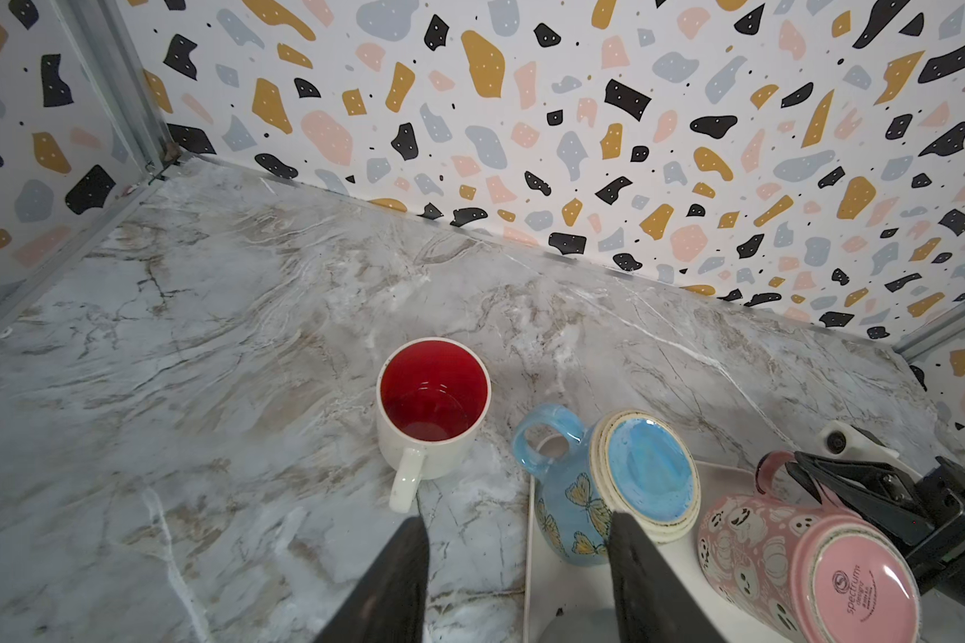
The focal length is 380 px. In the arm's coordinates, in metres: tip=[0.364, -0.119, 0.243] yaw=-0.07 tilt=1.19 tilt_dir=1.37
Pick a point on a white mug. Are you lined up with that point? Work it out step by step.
White mug: pixel (423, 459)
Where the gripper would land if it went straight down: (425, 618)
Offset right in the picture ≈ -0.022 m
Offset up in the picture ≈ 0.079 m
Picture right, in the arm's axes = (cos(yaw), sin(yaw)) = (cos(-0.07), sin(-0.07)) = (0.998, -0.070)
Picture up, in the arm's axes = (-sin(yaw), cos(yaw)) = (0.070, 0.998)
Move = offset right · picture right + offset up · picture up = -0.022 · (0.998, -0.070) + 0.079 · (0.070, 0.998) = (-0.016, 0.080) m
Target = tip + move = (0.364, -0.119) + (-0.016, 0.080) = (0.348, -0.039) m
Length of the move = √((-0.016)² + 0.080²) = 0.082 m
Lined up (within 0.02 m)? 0.082 ≥ 0.02, so no
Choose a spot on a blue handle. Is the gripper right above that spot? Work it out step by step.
Blue handle: pixel (553, 415)
Where the gripper would land if it went straight down: (425, 618)
Offset right in the picture ≈ 0.065 m
Offset up in the picture ≈ 0.106 m
Picture right, in the arm's axes = (cos(yaw), sin(yaw)) = (cos(-0.07), sin(-0.07)) = (0.998, -0.070)
Picture up, in the arm's axes = (-sin(yaw), cos(yaw)) = (0.070, 0.998)
Move = offset right · picture right + offset up · picture up = 0.065 · (0.998, -0.070) + 0.106 · (0.070, 0.998) = (0.072, 0.101) m
Target = tip + move = (0.364, -0.119) + (0.072, 0.101) = (0.436, -0.018) m
Length of the move = √(0.072² + 0.101²) = 0.124 m
Lined up (within 0.02 m)? 0.124 ≥ 0.02, so no
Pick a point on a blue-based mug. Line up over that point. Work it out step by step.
Blue-based mug: pixel (624, 466)
Where the gripper would land if it went straight down: (425, 618)
Offset right in the picture ≈ 0.106 m
Offset up in the picture ≈ 0.070 m
Picture right, in the arm's axes = (cos(yaw), sin(yaw)) = (cos(-0.07), sin(-0.07)) = (0.998, -0.070)
Picture up, in the arm's axes = (-sin(yaw), cos(yaw)) = (0.070, 0.998)
Move = offset right · picture right + offset up · picture up = 0.106 · (0.998, -0.070) + 0.070 · (0.070, 0.998) = (0.111, 0.062) m
Target = tip + move = (0.364, -0.119) + (0.111, 0.062) = (0.475, -0.057) m
Length of the move = √(0.111² + 0.062²) = 0.127 m
Lined up already (within 0.02 m)? 0.127 ≥ 0.02, so no
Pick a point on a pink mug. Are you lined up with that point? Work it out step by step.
Pink mug: pixel (803, 567)
Where the gripper would land if it went straight down: (425, 618)
Offset right in the picture ≈ 0.202 m
Offset up in the picture ≈ 0.016 m
Picture right, in the arm's axes = (cos(yaw), sin(yaw)) = (cos(-0.07), sin(-0.07)) = (0.998, -0.070)
Picture up, in the arm's axes = (-sin(yaw), cos(yaw)) = (0.070, 0.998)
Move = offset right · picture right + offset up · picture up = 0.202 · (0.998, -0.070) + 0.016 · (0.070, 0.998) = (0.203, 0.002) m
Target = tip + move = (0.364, -0.119) + (0.203, 0.002) = (0.567, -0.117) m
Length of the move = √(0.203² + 0.002²) = 0.203 m
Lined up (within 0.02 m)? 0.203 ≥ 0.02, so no
